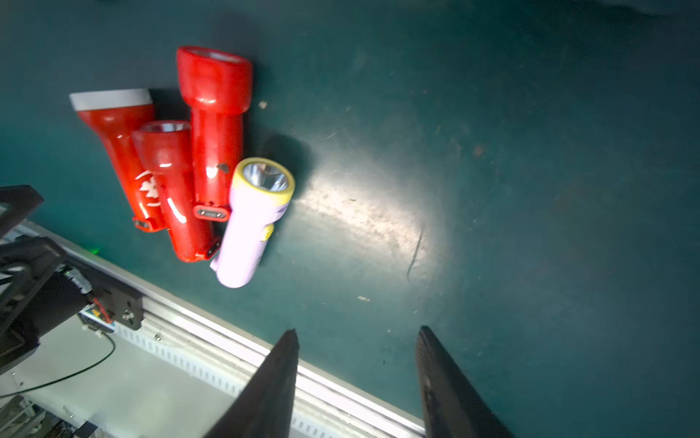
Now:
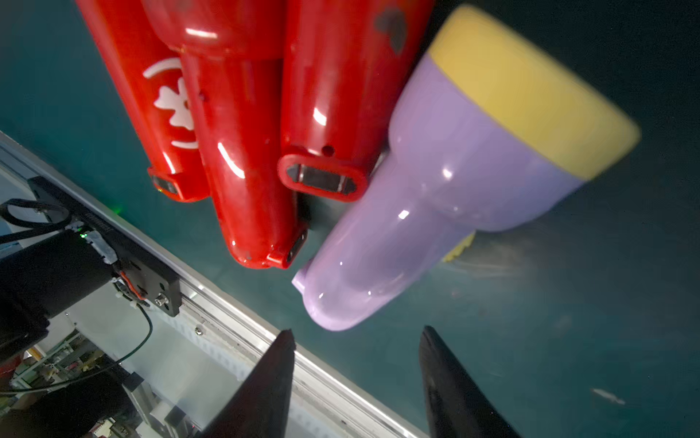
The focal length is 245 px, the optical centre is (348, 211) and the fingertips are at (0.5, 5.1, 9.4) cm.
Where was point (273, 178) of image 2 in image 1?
[195, 215]
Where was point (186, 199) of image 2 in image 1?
[154, 230]
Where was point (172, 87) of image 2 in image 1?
[148, 181]
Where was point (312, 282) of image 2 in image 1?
[220, 264]
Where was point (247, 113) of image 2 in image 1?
[181, 191]
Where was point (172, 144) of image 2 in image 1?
[147, 205]
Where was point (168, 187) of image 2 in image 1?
[144, 225]
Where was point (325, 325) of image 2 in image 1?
[230, 285]
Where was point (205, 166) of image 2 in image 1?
[163, 213]
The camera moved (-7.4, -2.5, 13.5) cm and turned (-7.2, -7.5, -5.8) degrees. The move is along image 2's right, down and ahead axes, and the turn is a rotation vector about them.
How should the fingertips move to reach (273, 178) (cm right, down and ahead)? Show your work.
Same point in image 1: (195, 215)
Lens distortion: small
With the camera's turn undone = (195, 215) rotated by (7.2, 7.5, 5.8) degrees = (237, 172)
Shift in x = 237 - 273 = -36 px
Pixels from centre = 237 - 348 = -111 px
Depth = (focal length * move right - pixels from centre * move ahead) / shift = (245 * (-7.4) - (-111) * 13.5) / (-36) = (-1813 - (-1498.5)) / (-36) = -314.5 / (-36) = 8.7 cm
Right of the camera = (x - centre x) * depth / focal length = (273 - 348) * 8.7 / 245 = -2.7 cm
Down from the camera = (y - centre y) * depth / focal length = (178 - 211) * 8.7 / 245 = -1.2 cm
Offset = (right, down, depth) - fingertips = (-2.7, -1.2, 8.7) - (0.5, 5.1, 9.4) = (-3.2, -6.3, -0.7) cm
Between the fingers? no
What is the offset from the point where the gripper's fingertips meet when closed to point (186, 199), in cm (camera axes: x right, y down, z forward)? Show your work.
Same point in image 1: (154, 230)
Lens distortion: small, but non-square pixels can throw off triangulation
Depth ~ 10.8 cm
Right of the camera = (x - centre x) * depth / focal length = (186 - 348) * 10.8 / 245 = -7.1 cm
Down from the camera = (y - centre y) * depth / focal length = (199 - 211) * 10.8 / 245 = -0.5 cm
Offset = (right, down, depth) - fingertips = (-7.1, -0.5, 10.8) - (0.5, 5.1, 9.4) = (-7.6, -5.6, 1.4) cm
Between the fingers? no
